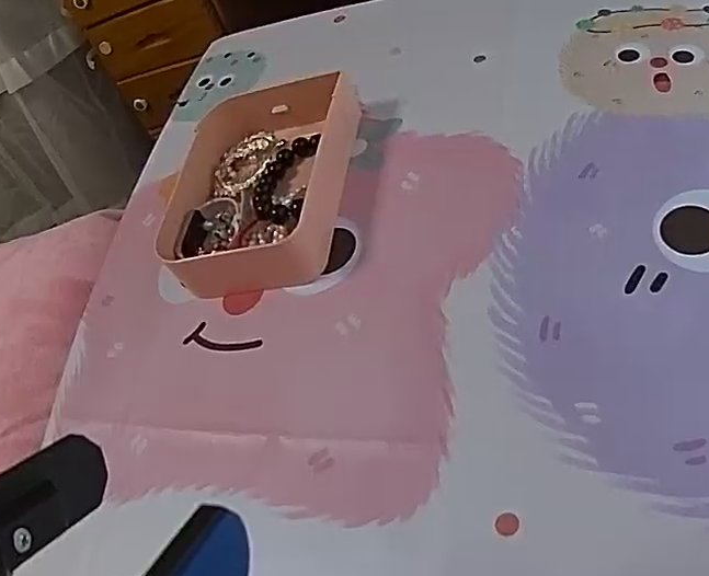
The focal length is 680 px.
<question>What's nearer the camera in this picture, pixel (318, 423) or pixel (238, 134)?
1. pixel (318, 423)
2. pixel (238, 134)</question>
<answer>1</answer>
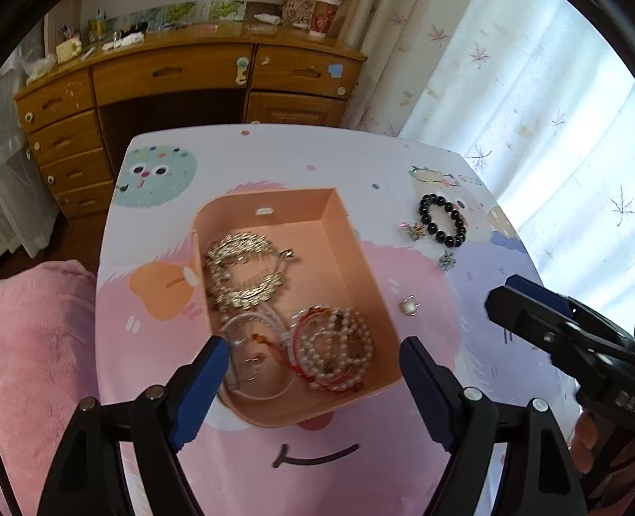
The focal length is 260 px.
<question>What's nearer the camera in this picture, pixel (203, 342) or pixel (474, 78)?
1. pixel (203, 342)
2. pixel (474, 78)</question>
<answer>1</answer>
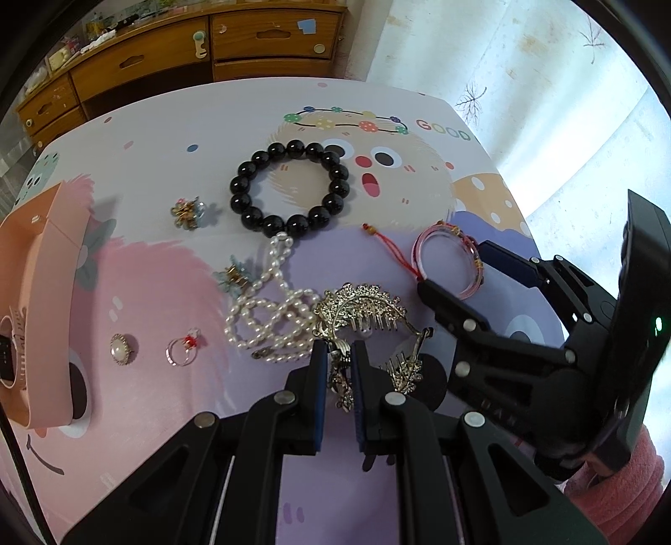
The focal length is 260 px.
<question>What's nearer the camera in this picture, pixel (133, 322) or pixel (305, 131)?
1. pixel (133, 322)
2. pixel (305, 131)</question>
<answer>1</answer>
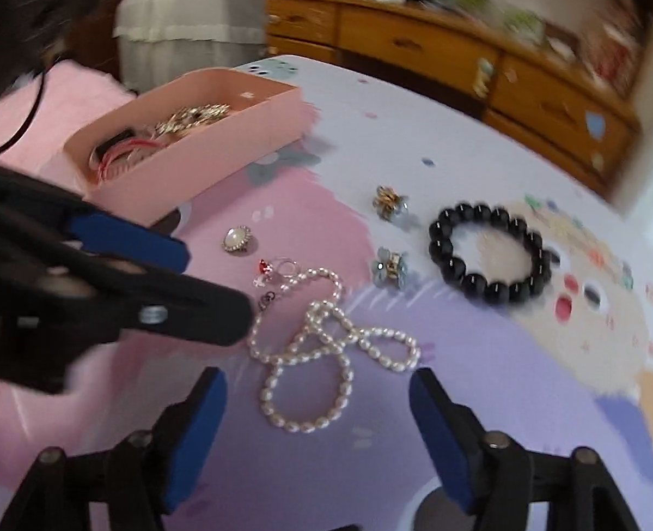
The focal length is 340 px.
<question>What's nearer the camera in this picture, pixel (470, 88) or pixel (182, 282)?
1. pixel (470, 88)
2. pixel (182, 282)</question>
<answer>2</answer>
